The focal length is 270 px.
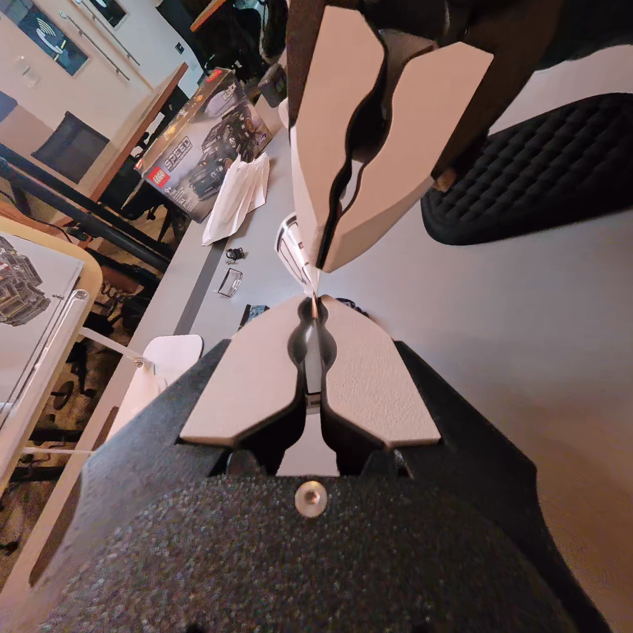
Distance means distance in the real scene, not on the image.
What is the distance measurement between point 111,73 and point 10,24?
994 mm

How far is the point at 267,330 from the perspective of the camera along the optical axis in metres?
0.099

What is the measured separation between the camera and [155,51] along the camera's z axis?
4384mm

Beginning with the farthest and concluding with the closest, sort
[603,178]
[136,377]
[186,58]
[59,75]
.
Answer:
[186,58] > [59,75] > [136,377] > [603,178]

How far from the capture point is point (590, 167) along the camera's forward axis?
8.56 inches

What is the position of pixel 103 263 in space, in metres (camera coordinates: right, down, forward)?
(-1.311, -0.327, 1.633)

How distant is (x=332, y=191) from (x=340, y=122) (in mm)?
24

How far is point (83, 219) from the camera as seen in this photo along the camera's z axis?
0.510 meters

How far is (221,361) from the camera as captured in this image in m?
0.085

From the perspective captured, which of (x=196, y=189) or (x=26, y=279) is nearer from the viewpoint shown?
(x=26, y=279)

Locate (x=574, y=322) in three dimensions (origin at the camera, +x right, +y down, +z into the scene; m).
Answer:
(0.193, 0.005, 0.199)

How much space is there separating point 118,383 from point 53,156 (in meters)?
2.434

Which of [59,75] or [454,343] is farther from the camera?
[59,75]

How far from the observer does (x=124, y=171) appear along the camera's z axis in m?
1.797

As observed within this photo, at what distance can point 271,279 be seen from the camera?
40.4 cm

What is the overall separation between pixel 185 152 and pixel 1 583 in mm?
2804

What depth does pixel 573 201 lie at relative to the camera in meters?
0.217

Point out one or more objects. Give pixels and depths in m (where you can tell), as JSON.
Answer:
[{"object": "Lego box", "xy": [205, 137], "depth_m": 0.531}, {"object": "black mesh cushion", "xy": [530, 171]}, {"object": "thin white sticker sheet", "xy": [291, 246], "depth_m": 0.137}, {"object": "grey table", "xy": [462, 325], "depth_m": 0.237}]
